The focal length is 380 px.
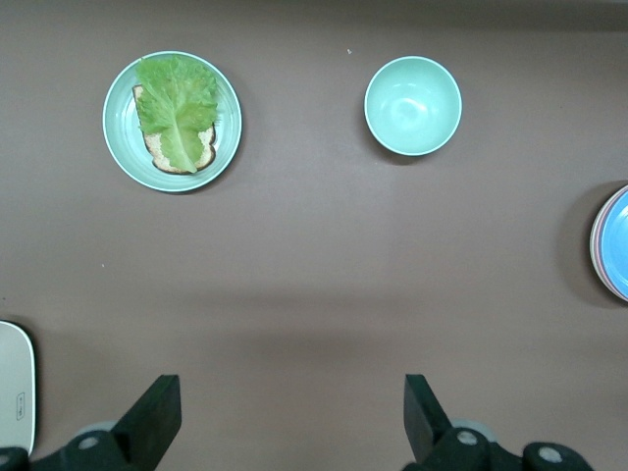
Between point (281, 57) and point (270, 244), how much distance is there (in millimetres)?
281

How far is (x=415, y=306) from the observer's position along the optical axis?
58.7 cm

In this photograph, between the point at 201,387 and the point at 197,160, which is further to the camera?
the point at 201,387

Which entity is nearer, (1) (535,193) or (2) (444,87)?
(2) (444,87)

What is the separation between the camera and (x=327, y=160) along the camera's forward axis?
1.881 ft

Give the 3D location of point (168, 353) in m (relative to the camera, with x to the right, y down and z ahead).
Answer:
(-0.230, 0.176, 0.584)

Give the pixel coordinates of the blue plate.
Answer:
(618, 241)

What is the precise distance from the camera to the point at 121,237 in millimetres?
574

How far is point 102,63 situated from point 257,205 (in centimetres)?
31.2

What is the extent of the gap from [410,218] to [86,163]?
1.627ft

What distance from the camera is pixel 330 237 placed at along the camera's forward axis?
22.77 inches

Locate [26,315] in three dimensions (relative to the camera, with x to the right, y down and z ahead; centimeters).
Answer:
(-44.5, 11.6, 57.8)

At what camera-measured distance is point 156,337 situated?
0.583 m

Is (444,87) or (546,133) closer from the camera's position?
(444,87)

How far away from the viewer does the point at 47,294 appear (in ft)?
1.892

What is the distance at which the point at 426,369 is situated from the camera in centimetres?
59.2

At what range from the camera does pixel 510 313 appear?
0.591 meters

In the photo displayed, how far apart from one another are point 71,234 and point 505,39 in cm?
72.1
